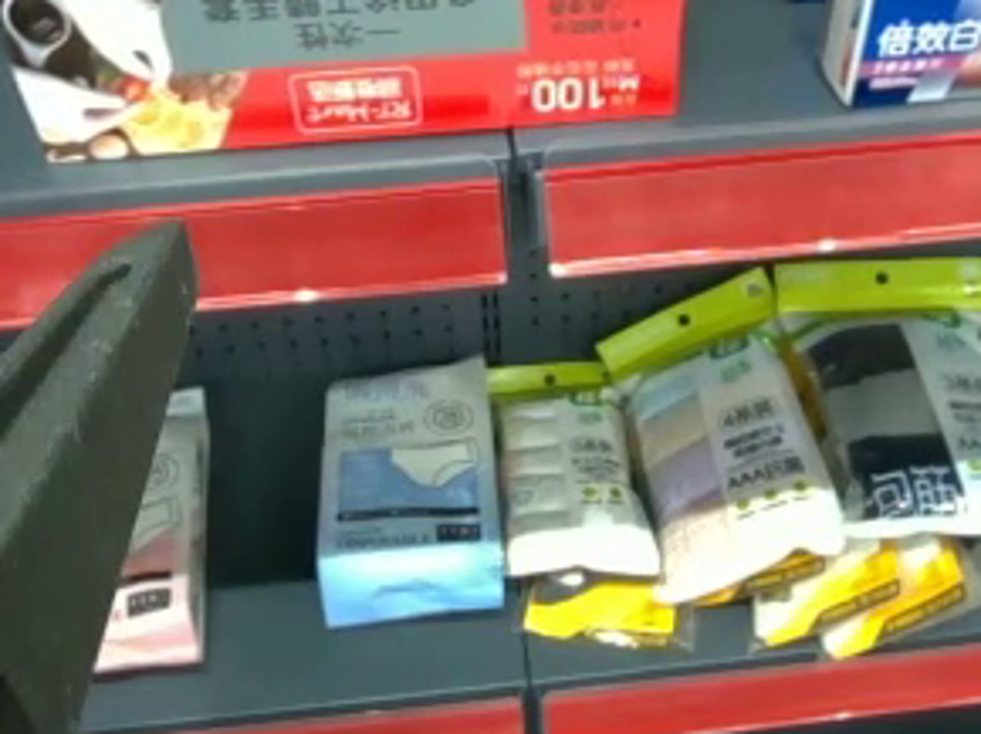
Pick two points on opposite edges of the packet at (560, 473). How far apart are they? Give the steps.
Actual size ≈ 9.1 cm
Endpoints: (502, 480), (627, 467)
Size in pixels = sqrt((627 - 502)^2 + (480 - 467)^2) = 126 px
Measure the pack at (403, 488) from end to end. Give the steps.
Actual size ≈ 18.2 cm
Endpoints: (394, 373), (415, 615)
Size in pixels = sqrt((415 - 394)^2 + (615 - 373)^2) = 243 px
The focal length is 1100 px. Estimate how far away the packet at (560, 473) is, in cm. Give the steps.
Distance from the camera = focal length * actual size / size in pixels = 1100 * 9.1 / 126 = 79.4 cm
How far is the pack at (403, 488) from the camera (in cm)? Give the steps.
Distance from the camera = focal length * actual size / size in pixels = 1100 * 18.2 / 243 = 82.4 cm
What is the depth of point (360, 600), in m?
0.74
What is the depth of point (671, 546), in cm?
77.9
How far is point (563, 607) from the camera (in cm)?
77.3
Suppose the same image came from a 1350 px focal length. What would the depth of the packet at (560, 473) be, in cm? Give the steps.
Distance from the camera = focal length * actual size / size in pixels = 1350 * 9.1 / 126 = 97.5 cm
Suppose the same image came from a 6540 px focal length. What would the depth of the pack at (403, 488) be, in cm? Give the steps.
Distance from the camera = focal length * actual size / size in pixels = 6540 * 18.2 / 243 = 489.8 cm
